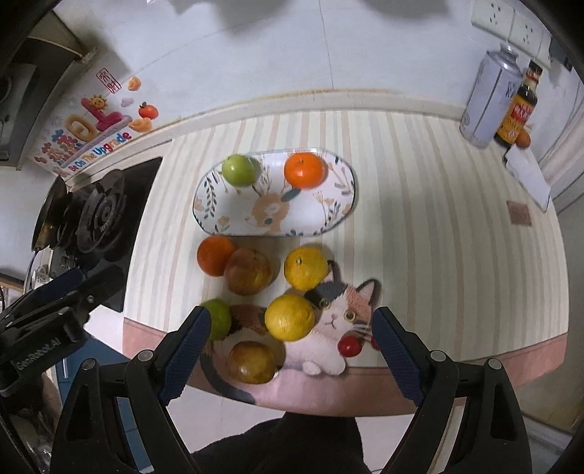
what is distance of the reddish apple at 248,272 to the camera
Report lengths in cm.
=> 28.2 centimetres.
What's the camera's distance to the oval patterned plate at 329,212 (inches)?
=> 13.2 inches.
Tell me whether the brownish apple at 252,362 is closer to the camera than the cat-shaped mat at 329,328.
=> Yes.
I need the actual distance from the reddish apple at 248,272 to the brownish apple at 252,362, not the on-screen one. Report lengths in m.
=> 0.115 metres.
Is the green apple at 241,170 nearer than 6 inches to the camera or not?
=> No.
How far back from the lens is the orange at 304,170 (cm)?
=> 31.7 centimetres.
